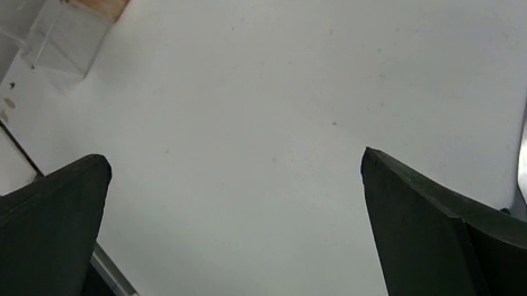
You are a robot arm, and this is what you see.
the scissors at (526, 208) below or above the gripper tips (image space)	below
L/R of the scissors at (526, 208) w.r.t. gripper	right
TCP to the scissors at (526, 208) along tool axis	1.3 inches
